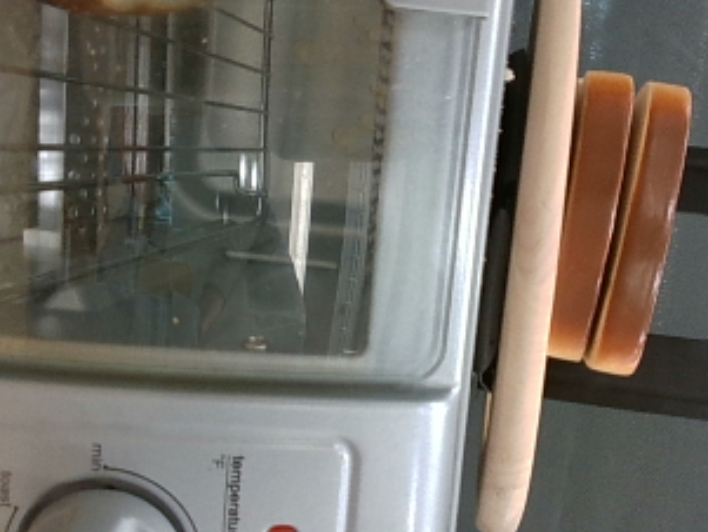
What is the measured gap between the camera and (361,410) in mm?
159

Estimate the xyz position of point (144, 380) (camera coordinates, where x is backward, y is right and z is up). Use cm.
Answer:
(-15.8, -4.6, -2.5)

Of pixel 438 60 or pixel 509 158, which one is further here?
pixel 509 158

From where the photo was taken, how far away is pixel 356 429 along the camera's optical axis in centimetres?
15.9

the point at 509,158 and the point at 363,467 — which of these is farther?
the point at 509,158

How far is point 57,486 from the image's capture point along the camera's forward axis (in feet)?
0.512

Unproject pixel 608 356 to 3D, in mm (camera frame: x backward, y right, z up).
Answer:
(-204, 72, -26)

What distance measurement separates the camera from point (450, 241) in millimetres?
159

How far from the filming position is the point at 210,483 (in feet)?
0.517

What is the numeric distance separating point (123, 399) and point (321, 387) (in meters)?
0.042

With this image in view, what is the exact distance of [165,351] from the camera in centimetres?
16.3

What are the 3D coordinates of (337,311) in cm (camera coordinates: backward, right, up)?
(-16.5, -0.4, -1.1)

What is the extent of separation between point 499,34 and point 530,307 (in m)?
0.067

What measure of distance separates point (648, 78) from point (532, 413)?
0.339 m

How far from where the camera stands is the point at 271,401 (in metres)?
0.157

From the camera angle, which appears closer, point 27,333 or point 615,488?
point 27,333

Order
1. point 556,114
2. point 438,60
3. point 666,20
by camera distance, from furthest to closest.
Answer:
point 666,20 → point 556,114 → point 438,60

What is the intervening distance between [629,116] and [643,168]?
0.048 feet

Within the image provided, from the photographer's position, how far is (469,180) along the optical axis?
0.516ft

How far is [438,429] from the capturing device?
0.532 ft

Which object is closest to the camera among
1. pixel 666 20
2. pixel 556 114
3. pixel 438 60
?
pixel 438 60

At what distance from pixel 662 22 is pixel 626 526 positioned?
32.0 cm
